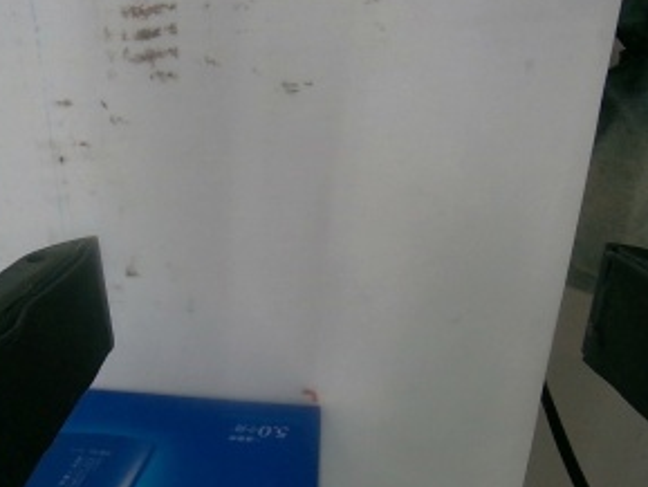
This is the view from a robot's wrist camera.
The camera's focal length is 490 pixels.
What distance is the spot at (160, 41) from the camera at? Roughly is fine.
around 0.25 metres
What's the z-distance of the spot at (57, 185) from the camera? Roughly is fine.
around 0.27 metres
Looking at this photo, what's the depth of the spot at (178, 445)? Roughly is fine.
around 0.27 metres
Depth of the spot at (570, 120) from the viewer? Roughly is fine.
around 0.26 metres
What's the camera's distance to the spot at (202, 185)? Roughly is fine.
around 0.27 metres
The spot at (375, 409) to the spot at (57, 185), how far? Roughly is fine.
around 0.24 metres
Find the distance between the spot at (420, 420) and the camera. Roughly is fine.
around 0.32 metres
